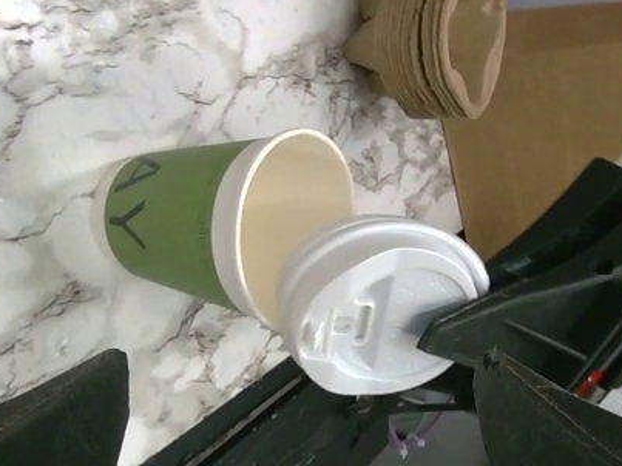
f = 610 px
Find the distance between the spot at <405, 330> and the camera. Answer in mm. 247 millimeters.
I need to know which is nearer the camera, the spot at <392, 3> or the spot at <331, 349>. The spot at <331, 349>.
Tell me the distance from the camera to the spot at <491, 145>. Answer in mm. 614 millimeters.
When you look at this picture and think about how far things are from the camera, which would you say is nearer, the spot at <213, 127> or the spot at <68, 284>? The spot at <68, 284>.
